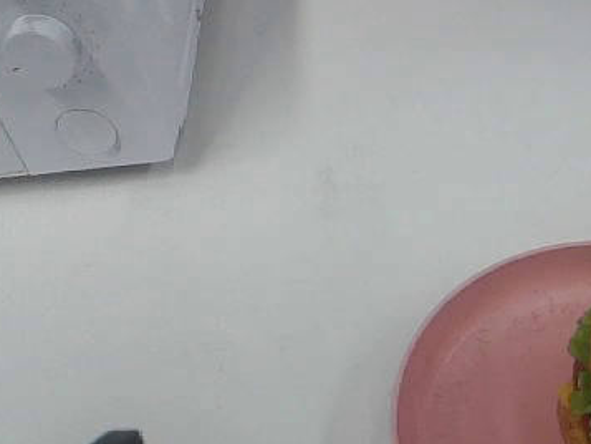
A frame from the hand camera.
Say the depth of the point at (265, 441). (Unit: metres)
About 0.404 metres from the camera.
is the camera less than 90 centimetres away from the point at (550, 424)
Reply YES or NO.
YES
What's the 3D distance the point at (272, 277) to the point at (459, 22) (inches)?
It's about 11.0 inches.
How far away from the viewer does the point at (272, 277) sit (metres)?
0.480 metres from the camera.
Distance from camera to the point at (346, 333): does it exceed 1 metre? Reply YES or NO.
NO
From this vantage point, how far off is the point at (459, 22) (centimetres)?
Maybe 63.6 centimetres.
